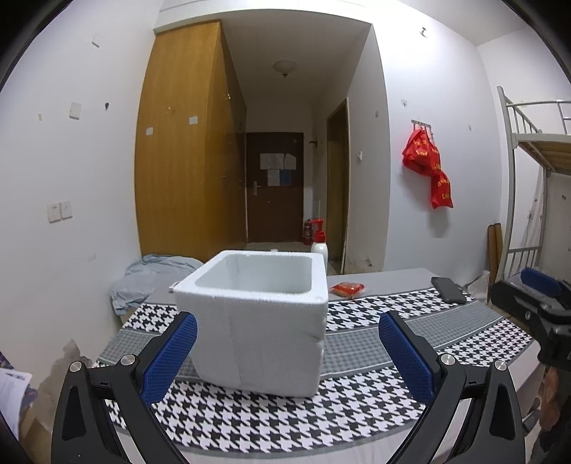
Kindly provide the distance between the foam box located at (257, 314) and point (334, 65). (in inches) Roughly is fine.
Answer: 113
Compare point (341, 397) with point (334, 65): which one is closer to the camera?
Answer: point (341, 397)
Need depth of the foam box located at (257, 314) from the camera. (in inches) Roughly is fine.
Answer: 9
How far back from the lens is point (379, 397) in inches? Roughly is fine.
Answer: 9
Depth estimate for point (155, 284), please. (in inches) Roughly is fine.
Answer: 44
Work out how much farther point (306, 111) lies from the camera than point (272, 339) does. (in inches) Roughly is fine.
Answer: 130
